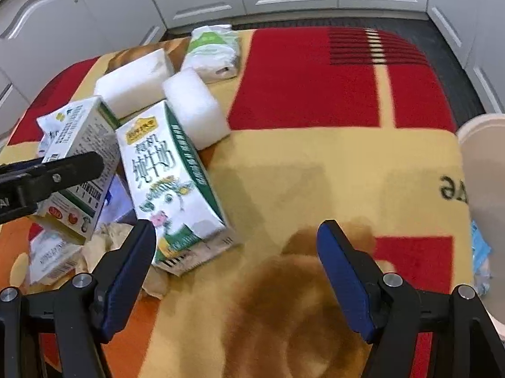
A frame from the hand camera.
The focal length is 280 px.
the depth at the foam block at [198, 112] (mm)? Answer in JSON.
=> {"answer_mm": 186}
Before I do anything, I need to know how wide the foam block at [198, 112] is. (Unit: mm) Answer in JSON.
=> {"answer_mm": 30}
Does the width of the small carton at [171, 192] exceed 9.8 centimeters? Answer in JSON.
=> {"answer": false}
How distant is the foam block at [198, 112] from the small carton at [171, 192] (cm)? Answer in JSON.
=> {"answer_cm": 6.0}
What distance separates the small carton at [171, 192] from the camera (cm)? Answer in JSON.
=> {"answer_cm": 15.7}
